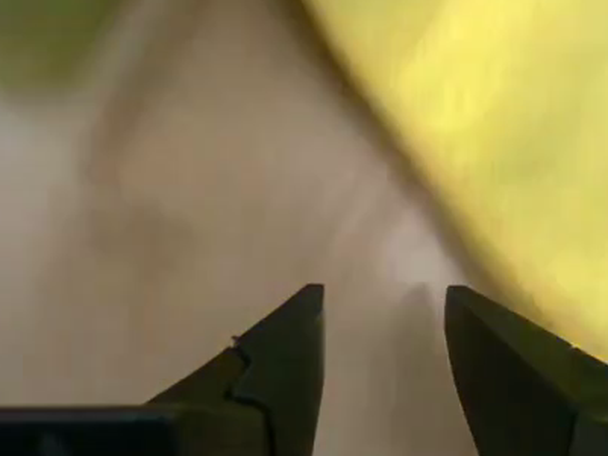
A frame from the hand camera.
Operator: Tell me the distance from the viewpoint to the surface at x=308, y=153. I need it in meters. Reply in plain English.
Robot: Measured from the camera, the surface at x=308, y=153 is 0.127 m away.
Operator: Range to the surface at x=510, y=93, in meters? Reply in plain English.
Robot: The surface at x=510, y=93 sits 0.122 m from the camera.
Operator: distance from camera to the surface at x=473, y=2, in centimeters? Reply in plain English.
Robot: Along the camera's viewing axis, the surface at x=473, y=2 is 12.4 cm out.
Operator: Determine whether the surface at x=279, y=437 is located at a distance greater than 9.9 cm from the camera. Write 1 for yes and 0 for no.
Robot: 0
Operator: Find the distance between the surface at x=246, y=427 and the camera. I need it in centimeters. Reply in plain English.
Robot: The camera is separated from the surface at x=246, y=427 by 5.1 cm.
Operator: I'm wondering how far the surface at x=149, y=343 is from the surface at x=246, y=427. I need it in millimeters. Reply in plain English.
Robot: The Euclidean distance from the surface at x=246, y=427 to the surface at x=149, y=343 measures 79 mm.
